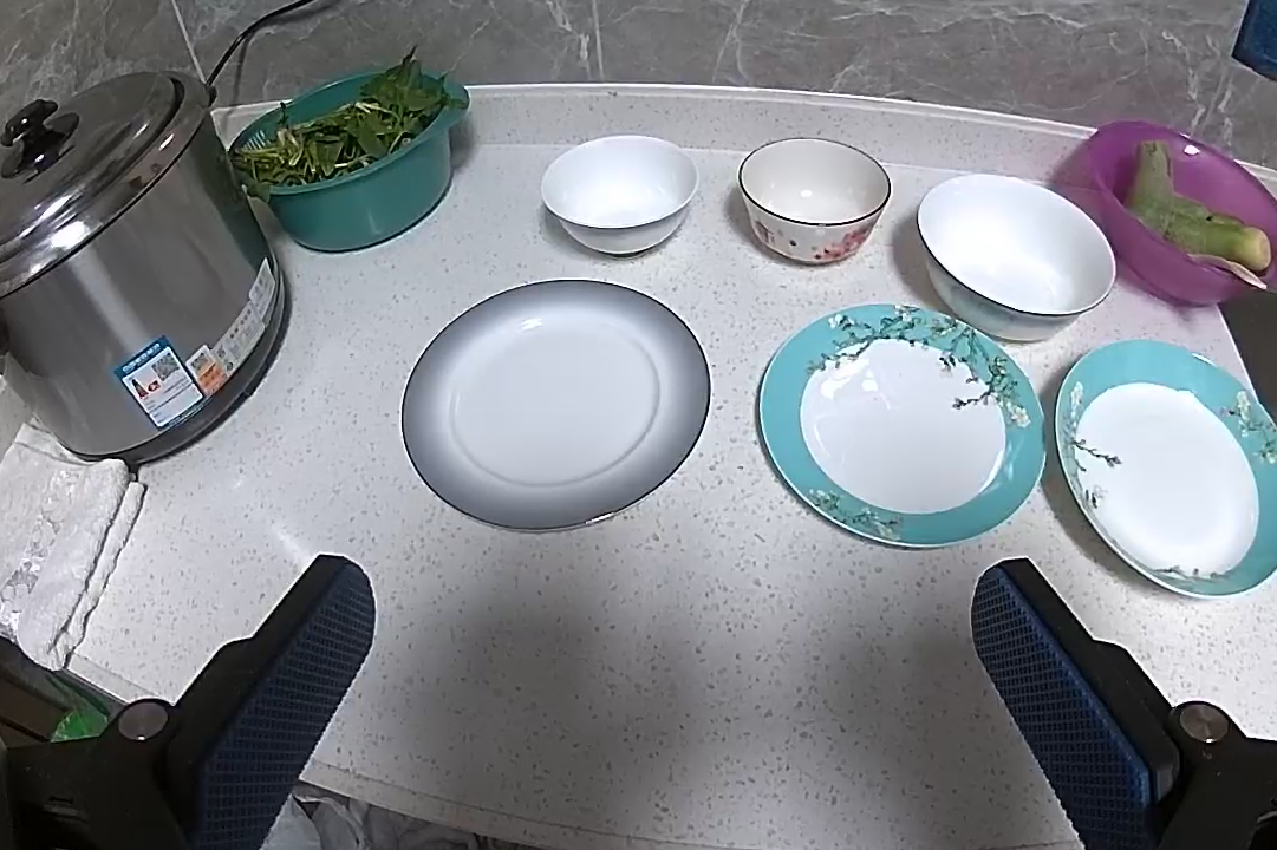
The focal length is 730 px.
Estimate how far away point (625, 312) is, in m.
0.489
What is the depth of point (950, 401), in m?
0.430
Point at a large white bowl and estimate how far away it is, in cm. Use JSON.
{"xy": [1018, 259], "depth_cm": 51.4}
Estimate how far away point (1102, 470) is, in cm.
38.7
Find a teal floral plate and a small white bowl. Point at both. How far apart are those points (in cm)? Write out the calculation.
Teal floral plate: at (900, 418), depth ~ 42.5 cm
Small white bowl: at (618, 195), depth ~ 55.6 cm
Difference in the image plane ~ 24.5 cm
Depth difference = 55.6 - 42.5 = 13.1 cm
Total distance = sqrt(difference in the image plane**2 + depth difference**2) = sqrt(24.5**2 + 13.1**2) = 27.8 cm
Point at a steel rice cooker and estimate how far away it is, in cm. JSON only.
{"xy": [105, 259], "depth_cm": 32.6}
